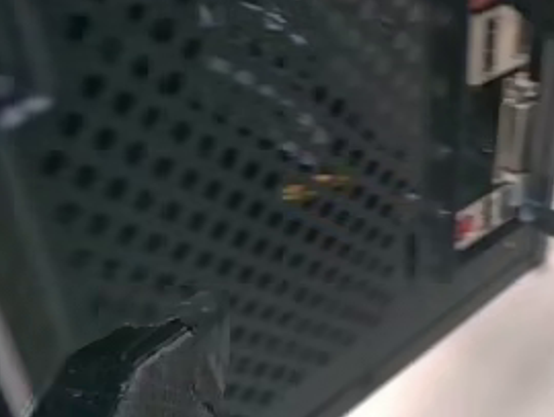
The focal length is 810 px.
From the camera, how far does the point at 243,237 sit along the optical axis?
18.8cm

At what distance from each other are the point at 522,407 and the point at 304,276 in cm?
9.2

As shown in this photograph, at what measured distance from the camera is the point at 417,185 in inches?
8.86

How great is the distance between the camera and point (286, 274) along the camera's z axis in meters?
0.203

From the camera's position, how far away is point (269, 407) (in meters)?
0.222

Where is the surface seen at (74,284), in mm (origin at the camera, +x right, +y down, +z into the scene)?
(-38, 15, 162)

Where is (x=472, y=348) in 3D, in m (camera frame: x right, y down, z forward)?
(0.067, 0.048, 0.269)

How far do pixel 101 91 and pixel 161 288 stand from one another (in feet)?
0.155

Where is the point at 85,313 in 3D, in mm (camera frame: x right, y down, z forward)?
(-37, 21, 166)

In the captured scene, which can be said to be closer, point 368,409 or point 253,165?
point 253,165

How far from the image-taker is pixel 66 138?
0.485 ft

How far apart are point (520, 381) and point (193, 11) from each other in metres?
0.167

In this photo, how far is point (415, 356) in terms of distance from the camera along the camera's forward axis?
0.267 m

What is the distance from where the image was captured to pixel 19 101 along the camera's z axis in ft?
0.458

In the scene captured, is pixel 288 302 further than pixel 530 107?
No

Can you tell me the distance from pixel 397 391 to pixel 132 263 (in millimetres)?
121

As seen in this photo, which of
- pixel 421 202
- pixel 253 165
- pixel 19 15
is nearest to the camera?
pixel 19 15

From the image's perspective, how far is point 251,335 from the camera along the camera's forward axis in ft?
0.668

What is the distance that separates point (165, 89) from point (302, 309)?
80 millimetres

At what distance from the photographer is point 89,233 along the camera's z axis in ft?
0.522

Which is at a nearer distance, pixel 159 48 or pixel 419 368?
pixel 159 48

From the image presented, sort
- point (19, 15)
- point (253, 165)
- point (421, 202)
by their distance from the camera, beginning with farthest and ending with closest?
point (421, 202) → point (253, 165) → point (19, 15)

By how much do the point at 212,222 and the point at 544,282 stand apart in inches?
6.40
